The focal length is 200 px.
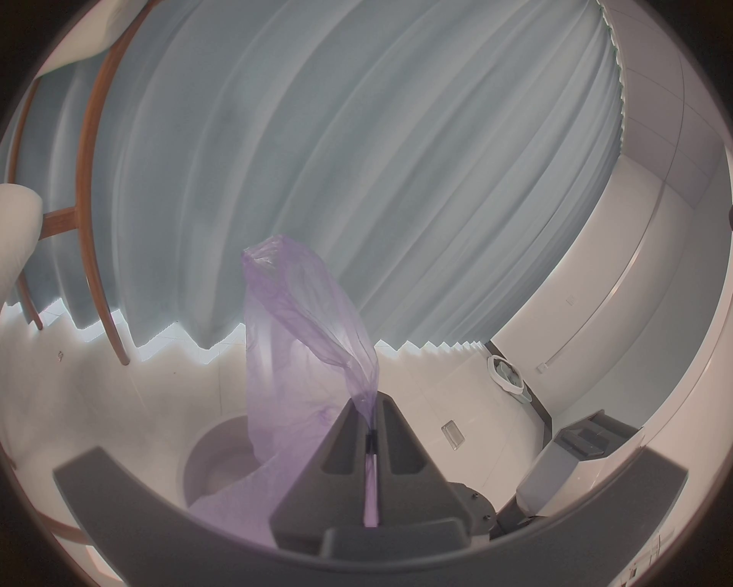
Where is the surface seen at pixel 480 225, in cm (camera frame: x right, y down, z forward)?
(39.1, -23.6, 59.8)

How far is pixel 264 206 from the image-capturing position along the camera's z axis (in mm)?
336

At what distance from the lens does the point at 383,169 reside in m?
0.325

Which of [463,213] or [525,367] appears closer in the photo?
[463,213]

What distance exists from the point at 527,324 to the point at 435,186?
181.5cm

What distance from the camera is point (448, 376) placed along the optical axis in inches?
40.99

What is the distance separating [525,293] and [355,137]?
1676 mm

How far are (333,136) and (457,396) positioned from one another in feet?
3.925

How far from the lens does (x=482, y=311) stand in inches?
43.25

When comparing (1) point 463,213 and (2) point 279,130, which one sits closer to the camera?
(2) point 279,130

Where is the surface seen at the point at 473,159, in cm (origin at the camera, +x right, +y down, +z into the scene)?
(26.4, -33.0, 38.7)

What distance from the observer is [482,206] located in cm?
53.7

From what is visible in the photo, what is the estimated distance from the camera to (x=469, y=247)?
661 mm

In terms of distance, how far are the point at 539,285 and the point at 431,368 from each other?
1347 millimetres

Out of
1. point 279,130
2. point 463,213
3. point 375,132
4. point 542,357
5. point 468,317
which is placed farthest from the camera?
point 542,357

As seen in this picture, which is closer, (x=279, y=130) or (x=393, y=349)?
(x=279, y=130)

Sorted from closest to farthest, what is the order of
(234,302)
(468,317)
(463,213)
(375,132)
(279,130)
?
1. (279,130)
2. (375,132)
3. (234,302)
4. (463,213)
5. (468,317)

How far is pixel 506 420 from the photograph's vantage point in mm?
972

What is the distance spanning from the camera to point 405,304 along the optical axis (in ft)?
2.403

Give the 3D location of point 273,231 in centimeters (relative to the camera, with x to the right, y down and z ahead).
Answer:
(-21.4, -14.6, 41.6)

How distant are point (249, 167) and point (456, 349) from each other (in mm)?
1528

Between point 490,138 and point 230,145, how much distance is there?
560 mm

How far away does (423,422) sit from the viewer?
685 millimetres
